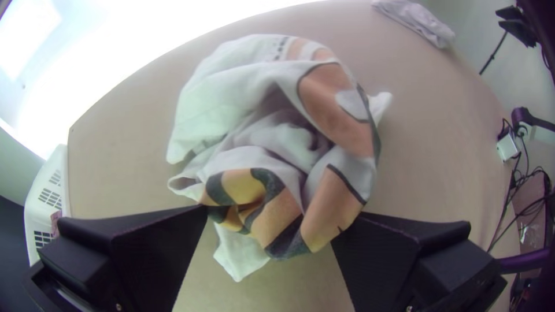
Question: Which is at less depth: pixel 216,247 or pixel 177,82?
[1] pixel 177,82
[2] pixel 216,247
Answer: [2]

Question: Which is at less depth: pixel 398,160 or pixel 105,101?
[1] pixel 105,101
[2] pixel 398,160
Answer: [2]

Question: Which is at less depth: pixel 117,101 or pixel 328,251?
[1] pixel 117,101
[2] pixel 328,251
Answer: [2]

Question: depth of pixel 328,259
[1] 203 mm
[2] 48 mm
[3] 126 mm
[4] 78 mm
Answer: [1]

Question: I want to know how far pixel 328,259 is from pixel 216,247.
[1] 134 mm
[2] 271 mm
[3] 190 mm
[4] 94 mm
Answer: [1]

